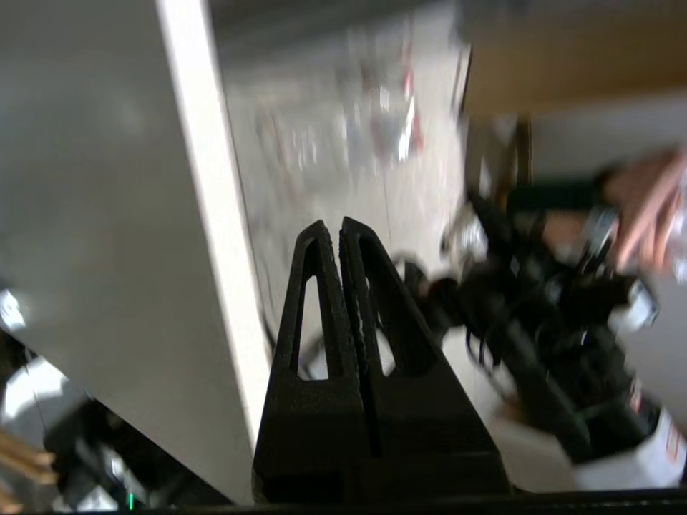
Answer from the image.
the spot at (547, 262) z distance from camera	51.9 cm
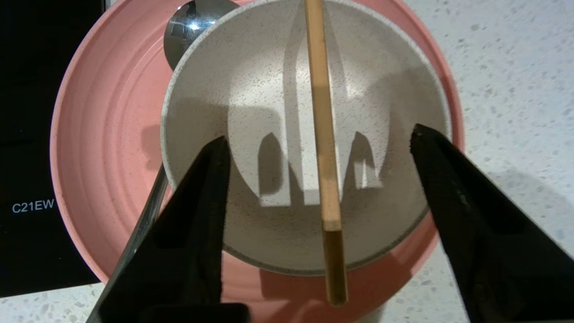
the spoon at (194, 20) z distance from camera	17.2 cm
